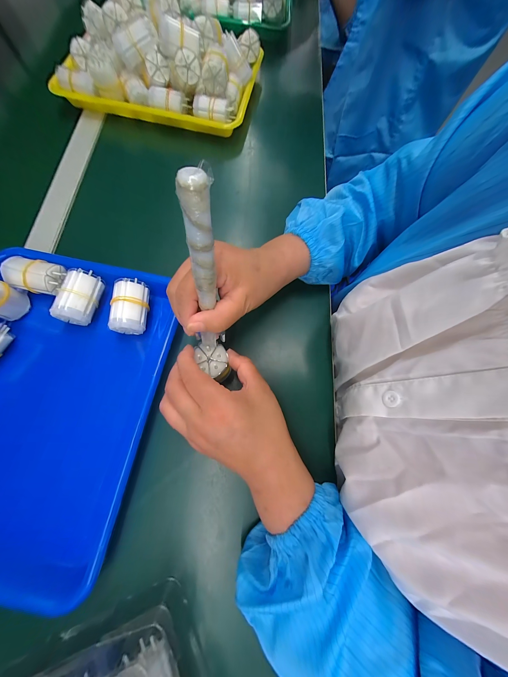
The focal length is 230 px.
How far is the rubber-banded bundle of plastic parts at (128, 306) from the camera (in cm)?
28.0
